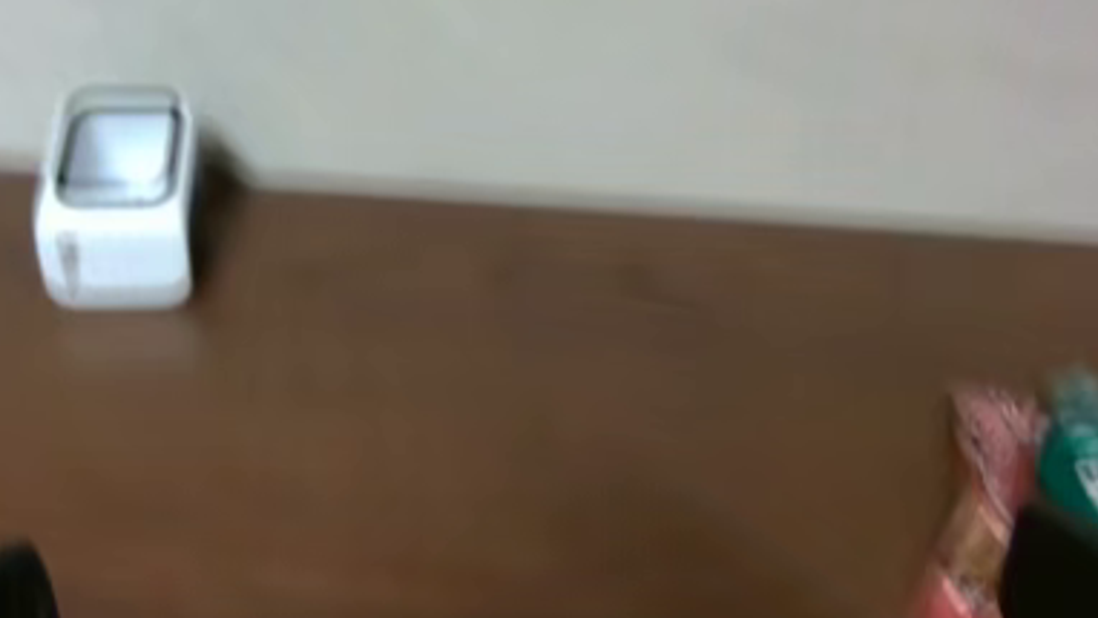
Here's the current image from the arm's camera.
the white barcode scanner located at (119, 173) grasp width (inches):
3.5
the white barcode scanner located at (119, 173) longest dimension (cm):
14.4
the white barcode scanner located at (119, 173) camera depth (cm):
56.5
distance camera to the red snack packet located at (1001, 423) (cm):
49.9
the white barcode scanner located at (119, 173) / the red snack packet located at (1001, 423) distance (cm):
52.5
